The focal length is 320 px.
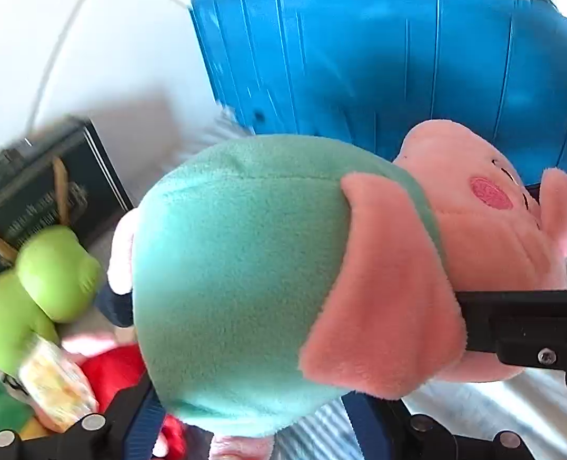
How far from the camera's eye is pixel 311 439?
0.741 feet

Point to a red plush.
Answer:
[114, 367]

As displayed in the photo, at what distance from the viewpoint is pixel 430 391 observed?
0.782 ft

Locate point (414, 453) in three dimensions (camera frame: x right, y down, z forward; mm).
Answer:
(35, 54, 62)

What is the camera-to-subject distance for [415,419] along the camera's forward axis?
0.07 meters

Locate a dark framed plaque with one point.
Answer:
(35, 204)

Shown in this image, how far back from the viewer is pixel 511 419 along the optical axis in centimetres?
20.2

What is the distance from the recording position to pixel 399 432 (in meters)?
0.07

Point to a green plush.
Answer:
[46,283]

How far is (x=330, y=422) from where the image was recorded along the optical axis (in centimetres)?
23.5

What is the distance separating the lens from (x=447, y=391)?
23.5 cm

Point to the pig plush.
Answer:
(235, 283)

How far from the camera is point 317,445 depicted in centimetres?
22.1

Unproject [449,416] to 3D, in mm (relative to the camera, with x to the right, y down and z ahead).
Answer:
(150, 154, 219)
